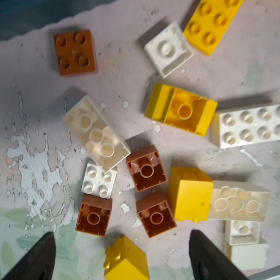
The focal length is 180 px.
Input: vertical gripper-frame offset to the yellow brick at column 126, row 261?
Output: down by 101 mm
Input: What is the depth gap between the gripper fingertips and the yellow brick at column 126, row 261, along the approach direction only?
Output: roughly 46 mm
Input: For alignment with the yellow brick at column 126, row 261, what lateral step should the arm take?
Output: right by 5 mm
